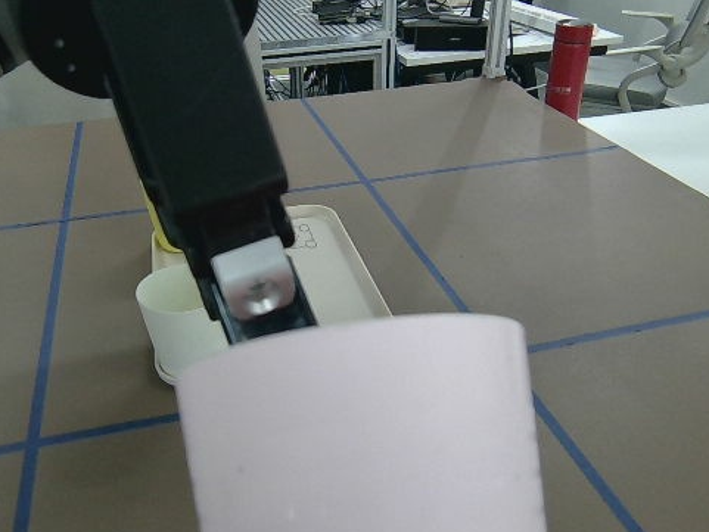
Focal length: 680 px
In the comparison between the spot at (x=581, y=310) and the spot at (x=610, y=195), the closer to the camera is the spot at (x=581, y=310).
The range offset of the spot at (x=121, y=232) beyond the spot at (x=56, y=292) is 4.5 inches.
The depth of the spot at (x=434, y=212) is 33.9 inches.
